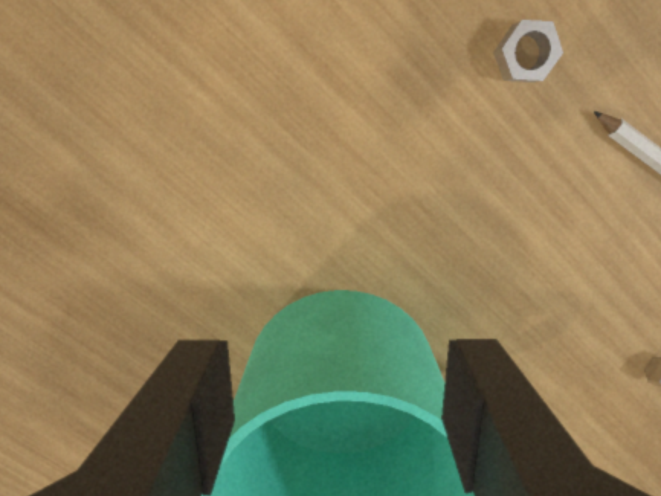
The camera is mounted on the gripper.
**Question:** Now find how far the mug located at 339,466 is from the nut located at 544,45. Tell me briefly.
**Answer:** Roughly 0.196 metres.

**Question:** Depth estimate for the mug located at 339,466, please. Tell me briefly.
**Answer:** 0.210 metres.

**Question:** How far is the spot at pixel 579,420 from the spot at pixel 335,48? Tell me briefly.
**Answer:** The distance is about 0.205 metres.

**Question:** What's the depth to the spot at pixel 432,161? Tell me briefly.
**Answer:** Around 0.183 metres.

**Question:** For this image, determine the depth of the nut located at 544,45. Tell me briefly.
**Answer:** I'd estimate 0.166 metres.

